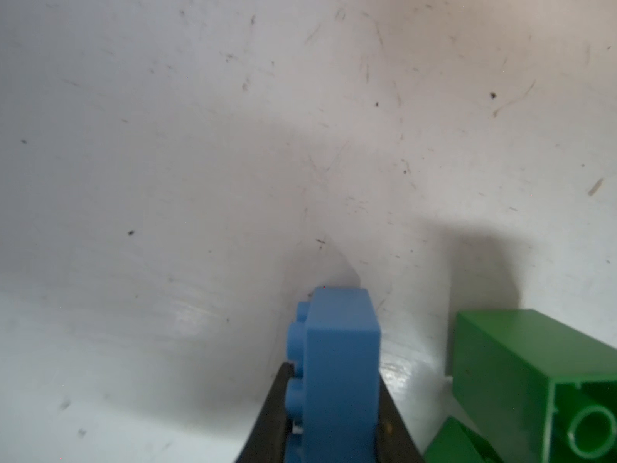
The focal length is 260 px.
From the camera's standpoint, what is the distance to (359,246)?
9.5 cm

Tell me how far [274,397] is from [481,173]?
9.9 cm

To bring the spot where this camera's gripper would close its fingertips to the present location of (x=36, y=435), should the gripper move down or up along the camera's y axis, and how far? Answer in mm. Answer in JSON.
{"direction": "down", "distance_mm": 18}

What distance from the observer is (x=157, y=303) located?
97 millimetres

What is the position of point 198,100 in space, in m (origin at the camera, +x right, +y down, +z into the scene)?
(-0.036, -0.040, 0.088)

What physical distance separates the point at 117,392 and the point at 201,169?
0.081 meters

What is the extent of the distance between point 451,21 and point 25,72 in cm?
13.9

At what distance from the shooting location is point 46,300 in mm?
95

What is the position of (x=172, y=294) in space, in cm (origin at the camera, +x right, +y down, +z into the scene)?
(-4.8, 2.1, 9.6)

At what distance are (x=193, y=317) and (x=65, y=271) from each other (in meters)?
0.044

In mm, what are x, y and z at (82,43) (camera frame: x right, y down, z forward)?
(-70, -55, 86)

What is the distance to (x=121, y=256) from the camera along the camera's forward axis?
94 millimetres

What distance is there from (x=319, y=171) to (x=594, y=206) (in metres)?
0.107

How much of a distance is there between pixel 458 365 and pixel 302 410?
0.214 feet

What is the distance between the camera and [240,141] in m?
0.089

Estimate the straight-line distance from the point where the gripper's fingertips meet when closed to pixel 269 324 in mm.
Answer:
27

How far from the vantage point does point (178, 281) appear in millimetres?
96

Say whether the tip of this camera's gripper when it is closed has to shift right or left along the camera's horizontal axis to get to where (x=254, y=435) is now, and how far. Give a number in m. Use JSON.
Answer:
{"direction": "left", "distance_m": 0.019}

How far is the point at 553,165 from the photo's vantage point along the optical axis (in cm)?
9.0

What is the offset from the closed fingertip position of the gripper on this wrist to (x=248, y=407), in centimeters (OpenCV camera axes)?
(-2.9, 1.4, 0.8)

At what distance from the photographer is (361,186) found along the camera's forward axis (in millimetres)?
91

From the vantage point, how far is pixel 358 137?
0.089m
